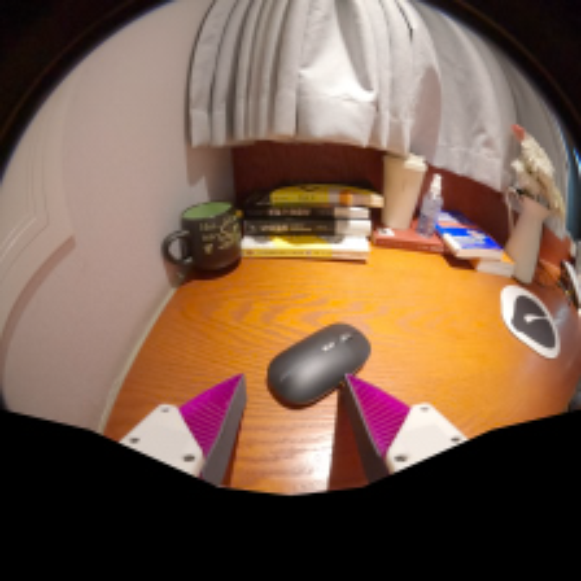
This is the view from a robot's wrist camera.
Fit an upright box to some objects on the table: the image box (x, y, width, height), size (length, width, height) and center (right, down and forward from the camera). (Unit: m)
- black computer mouse: [267, 324, 104, 83], [0.102, 0.051, 0.029], [0.028, 0.070, 0.202] m

